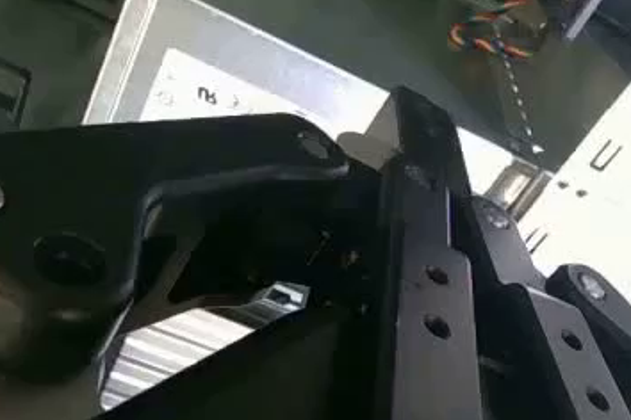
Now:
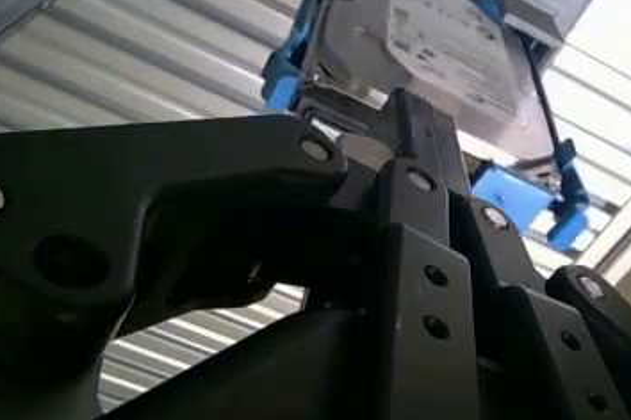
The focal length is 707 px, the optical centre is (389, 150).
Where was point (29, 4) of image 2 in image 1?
hidden
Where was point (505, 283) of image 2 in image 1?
on the gripper
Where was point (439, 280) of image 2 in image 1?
on the gripper
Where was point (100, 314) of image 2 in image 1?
on the gripper
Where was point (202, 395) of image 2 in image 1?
on the gripper
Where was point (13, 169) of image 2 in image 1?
on the gripper
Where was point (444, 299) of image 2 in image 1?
on the gripper
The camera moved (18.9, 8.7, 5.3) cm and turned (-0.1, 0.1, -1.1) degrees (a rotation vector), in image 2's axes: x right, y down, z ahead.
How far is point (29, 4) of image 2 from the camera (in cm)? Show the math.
Match in image 1: hidden, so can't triangulate
Estimated depth ≈ 33.2 cm
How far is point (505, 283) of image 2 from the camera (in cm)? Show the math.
Match in image 1: it moves with the camera, so can't triangulate
Estimated depth ≈ 10.5 cm
